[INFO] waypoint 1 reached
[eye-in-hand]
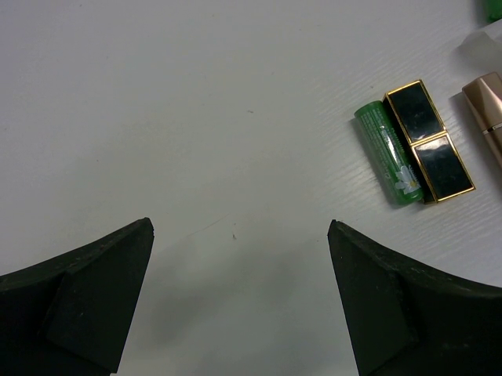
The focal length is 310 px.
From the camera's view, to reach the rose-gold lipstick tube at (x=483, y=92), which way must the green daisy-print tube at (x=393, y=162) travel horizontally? right
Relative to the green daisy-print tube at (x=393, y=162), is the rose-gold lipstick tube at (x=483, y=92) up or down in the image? up
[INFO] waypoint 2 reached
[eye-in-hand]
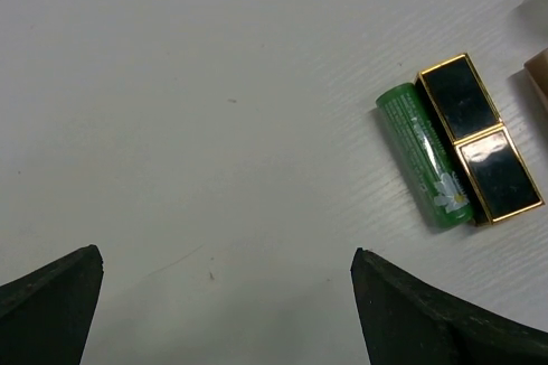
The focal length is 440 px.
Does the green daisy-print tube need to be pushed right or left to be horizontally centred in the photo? left
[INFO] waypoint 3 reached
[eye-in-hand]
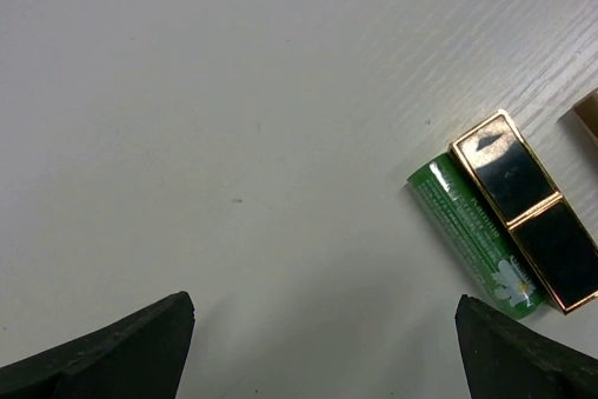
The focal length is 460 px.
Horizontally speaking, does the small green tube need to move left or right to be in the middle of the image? left
